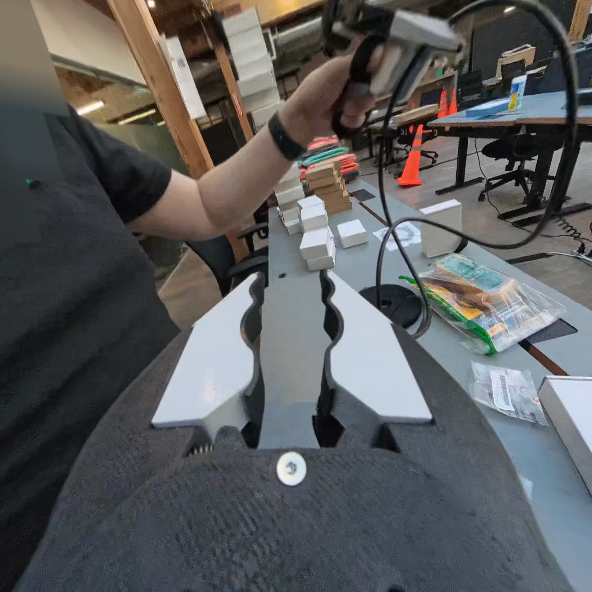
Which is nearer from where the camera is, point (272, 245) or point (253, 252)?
point (272, 245)

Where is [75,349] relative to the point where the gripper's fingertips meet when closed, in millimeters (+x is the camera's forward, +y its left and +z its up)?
(67, 194, -61)

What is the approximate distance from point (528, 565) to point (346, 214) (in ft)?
4.882

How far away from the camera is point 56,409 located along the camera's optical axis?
0.200m

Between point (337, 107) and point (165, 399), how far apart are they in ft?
1.246

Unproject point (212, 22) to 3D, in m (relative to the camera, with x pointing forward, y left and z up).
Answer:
(4.650, 1.567, 5.129)

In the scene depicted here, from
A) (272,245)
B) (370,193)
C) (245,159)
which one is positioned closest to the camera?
(245,159)

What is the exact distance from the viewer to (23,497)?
180 millimetres

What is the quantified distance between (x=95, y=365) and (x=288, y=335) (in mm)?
534

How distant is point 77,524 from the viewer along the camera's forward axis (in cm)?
4.6

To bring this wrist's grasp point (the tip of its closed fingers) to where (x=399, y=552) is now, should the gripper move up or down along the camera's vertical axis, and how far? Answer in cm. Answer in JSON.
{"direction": "down", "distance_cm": 5.5}

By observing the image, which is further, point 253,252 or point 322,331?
point 253,252

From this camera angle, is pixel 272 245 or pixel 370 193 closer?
pixel 272 245

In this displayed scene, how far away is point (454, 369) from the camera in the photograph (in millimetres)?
513

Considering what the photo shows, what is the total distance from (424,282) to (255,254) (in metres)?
1.294

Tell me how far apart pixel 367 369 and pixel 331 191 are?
148.8 cm

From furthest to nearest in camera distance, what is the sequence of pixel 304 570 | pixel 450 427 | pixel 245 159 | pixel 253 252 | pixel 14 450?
1. pixel 253 252
2. pixel 245 159
3. pixel 14 450
4. pixel 450 427
5. pixel 304 570

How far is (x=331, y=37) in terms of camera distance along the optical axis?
0.976ft

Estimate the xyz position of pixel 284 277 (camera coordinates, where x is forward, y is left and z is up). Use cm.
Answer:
(103.4, 4.7, 7.6)

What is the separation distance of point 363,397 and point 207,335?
56 millimetres

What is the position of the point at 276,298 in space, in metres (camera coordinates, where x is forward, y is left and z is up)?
(0.917, 0.071, -0.009)

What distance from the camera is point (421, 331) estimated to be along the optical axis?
1.932 feet

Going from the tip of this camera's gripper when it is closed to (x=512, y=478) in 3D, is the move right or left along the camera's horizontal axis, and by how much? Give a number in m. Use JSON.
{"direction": "right", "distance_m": 0.047}

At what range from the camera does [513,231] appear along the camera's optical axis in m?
2.062

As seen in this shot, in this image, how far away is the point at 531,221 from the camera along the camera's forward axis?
6.791 ft

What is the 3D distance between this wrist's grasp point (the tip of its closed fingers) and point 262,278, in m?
0.029

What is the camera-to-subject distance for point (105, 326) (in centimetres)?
25.0
